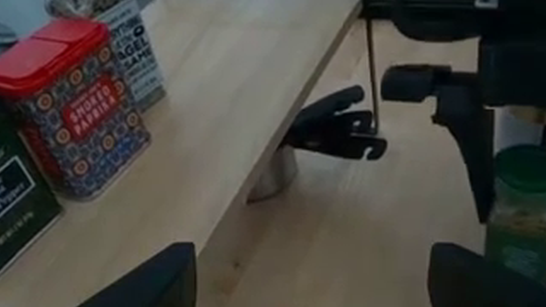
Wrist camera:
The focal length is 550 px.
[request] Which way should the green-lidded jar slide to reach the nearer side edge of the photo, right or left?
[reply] right
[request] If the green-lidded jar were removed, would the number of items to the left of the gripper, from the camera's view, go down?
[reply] no
